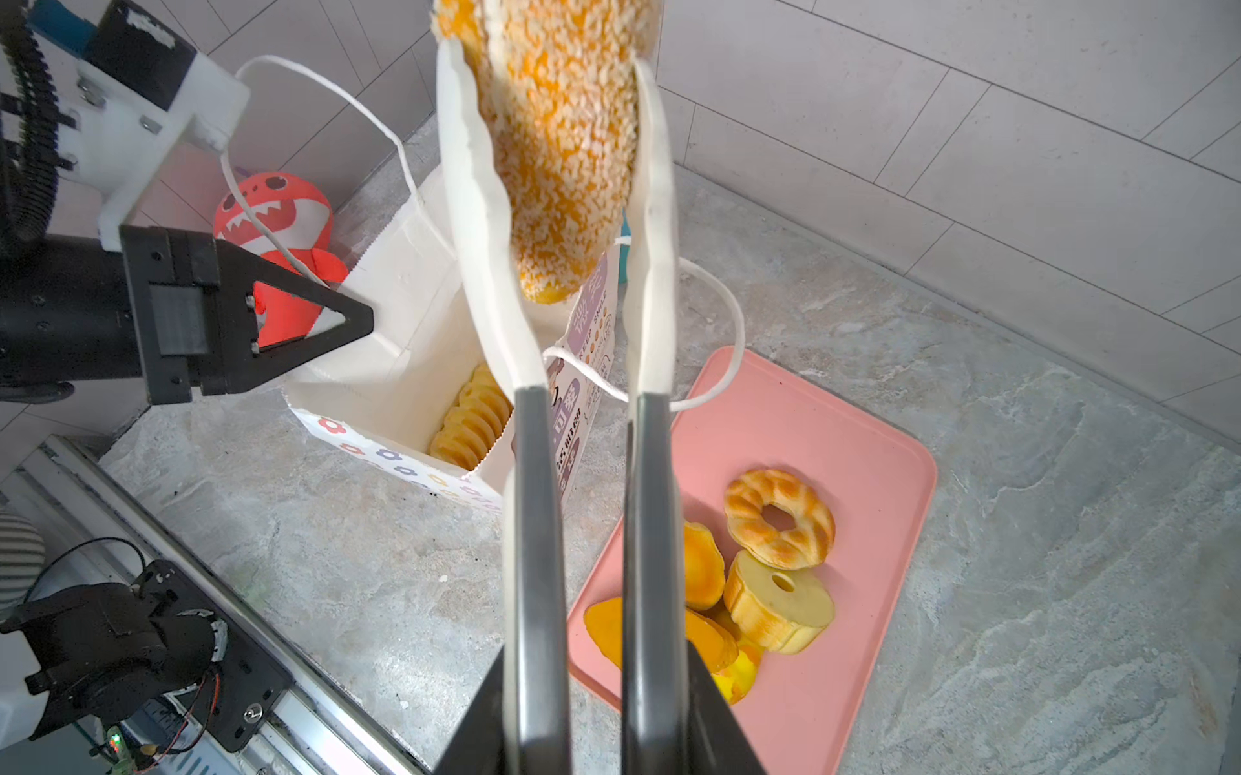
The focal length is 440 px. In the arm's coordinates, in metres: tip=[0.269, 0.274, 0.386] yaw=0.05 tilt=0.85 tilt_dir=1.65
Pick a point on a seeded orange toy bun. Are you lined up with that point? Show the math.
Seeded orange toy bun: pixel (549, 52)
Where the gripper would land if lowered vertically: (592, 669)
Offset right in the image ≈ -0.007 m
Offset up in the image ≈ 0.118 m
Image right, in the arm's axes = (cos(yaw), sin(yaw)) = (cos(0.05), sin(0.05)) = (0.999, 0.050)
Image up, in the arm's axes = (-sin(yaw), cos(yaw)) = (-0.050, 0.999)
Move = offset right × image right + offset up × image up = -0.007 × (0.999, 0.050) + 0.118 × (-0.050, 0.999) = (-0.013, 0.118) m
Goal = tip + move = (0.269, 0.274) + (-0.013, 0.118) = (0.256, 0.392) m
Distance to move = √((-0.013)² + 0.118²) = 0.119 m
Lined up (within 0.02 m)? 0.119 ≥ 0.02, so no
